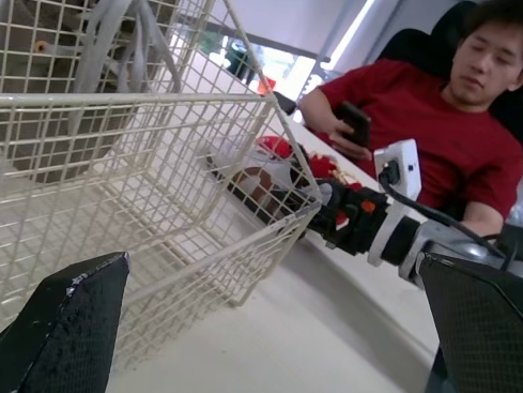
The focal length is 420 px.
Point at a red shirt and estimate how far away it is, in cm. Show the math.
Location: (472, 160)
Edges: (363, 66), (508, 211)
Size in pixels = √((508 − 363)² + (211 − 66)²) = 205 px
True size ≈ 51.1 cm
Distance from the camera = focal length × true size ÷ size in pixels = 420 × 51.1 ÷ 205 = 104.7 cm
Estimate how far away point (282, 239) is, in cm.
35.2
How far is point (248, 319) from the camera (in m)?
0.371
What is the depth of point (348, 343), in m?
0.414
